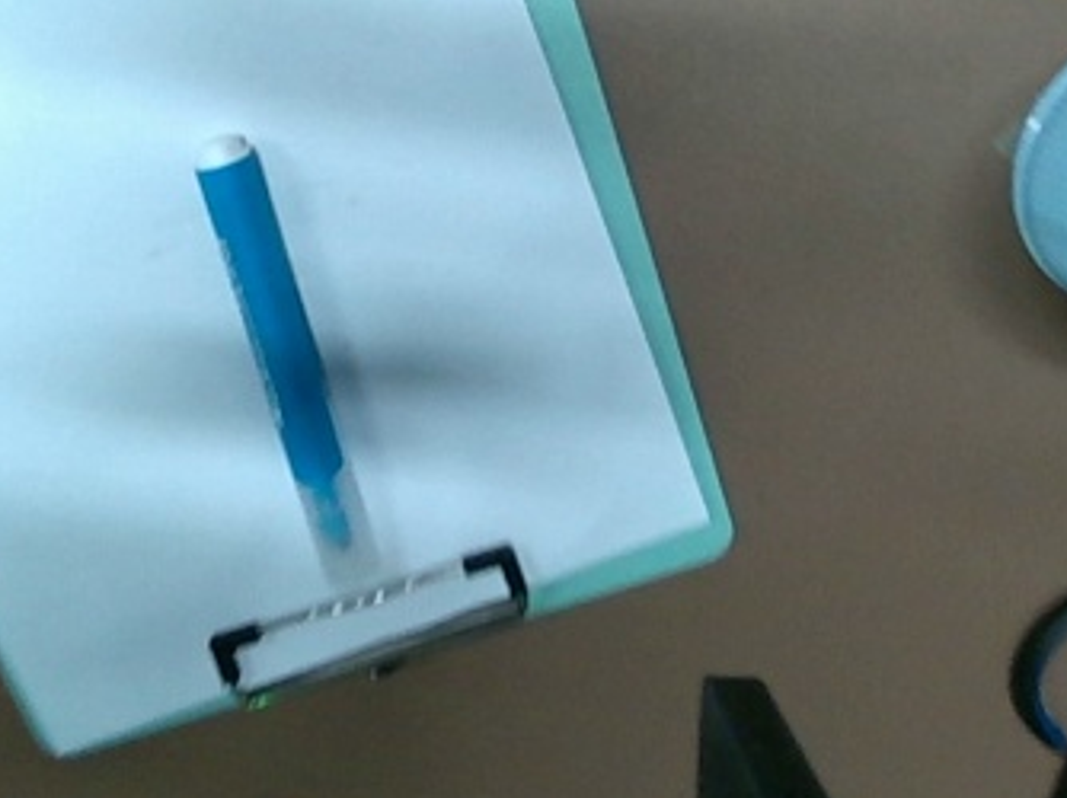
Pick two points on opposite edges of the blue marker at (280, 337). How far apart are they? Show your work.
True span ≈ 12.5 cm
Opposite edges: (218, 137), (345, 546)
Apparent span = sqrt((345 - 218)^2 + (546 - 137)^2) = 428 px
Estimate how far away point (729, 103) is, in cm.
33.0
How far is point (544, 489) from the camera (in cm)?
35.9
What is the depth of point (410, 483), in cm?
35.7
